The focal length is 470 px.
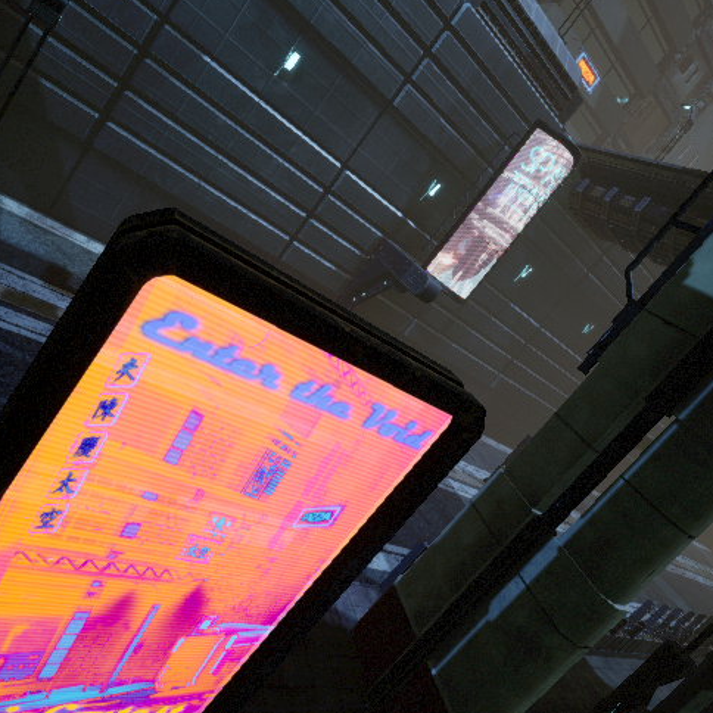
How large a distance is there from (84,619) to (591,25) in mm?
32591

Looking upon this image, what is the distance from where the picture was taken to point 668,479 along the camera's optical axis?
5.32 meters

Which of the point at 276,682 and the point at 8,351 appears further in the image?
the point at 8,351

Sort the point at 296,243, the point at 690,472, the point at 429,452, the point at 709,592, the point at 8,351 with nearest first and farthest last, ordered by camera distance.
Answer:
1. the point at 429,452
2. the point at 690,472
3. the point at 8,351
4. the point at 296,243
5. the point at 709,592

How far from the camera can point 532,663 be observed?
5.73m

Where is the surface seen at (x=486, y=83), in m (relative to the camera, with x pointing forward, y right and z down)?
(14.28, 4.21, -8.84)

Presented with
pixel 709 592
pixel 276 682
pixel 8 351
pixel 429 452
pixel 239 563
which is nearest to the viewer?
pixel 429 452

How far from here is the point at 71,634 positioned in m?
5.42

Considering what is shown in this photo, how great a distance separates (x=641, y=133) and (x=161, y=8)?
4016 centimetres

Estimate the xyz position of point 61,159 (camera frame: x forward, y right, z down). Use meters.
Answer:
(12.04, -7.68, -5.16)

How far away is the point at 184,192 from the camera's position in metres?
13.2

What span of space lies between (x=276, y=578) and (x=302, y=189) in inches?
435

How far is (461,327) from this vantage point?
1954 centimetres

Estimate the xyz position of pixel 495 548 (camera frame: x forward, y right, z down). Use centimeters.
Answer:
(653, 187, 253)

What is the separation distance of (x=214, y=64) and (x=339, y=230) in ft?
19.4

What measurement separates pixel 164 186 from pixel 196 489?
8872 mm

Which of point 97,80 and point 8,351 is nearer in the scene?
point 8,351

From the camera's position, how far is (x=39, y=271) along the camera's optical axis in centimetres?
1033

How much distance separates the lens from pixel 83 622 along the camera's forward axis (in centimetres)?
558

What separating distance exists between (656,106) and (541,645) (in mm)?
40932

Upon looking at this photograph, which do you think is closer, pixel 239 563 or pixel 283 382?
pixel 239 563

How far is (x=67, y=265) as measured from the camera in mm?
11275

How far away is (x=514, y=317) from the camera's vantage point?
797 inches
